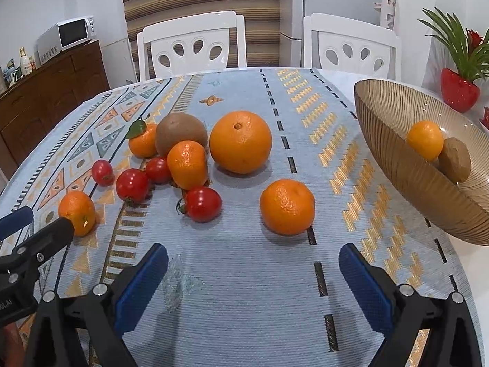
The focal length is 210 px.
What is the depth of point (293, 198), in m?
0.14
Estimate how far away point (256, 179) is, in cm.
20.6
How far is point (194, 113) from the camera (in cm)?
31.4
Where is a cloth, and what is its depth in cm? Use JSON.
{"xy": [251, 320], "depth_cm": 11.7}
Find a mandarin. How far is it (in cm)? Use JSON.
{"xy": [287, 205], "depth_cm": 14.3}
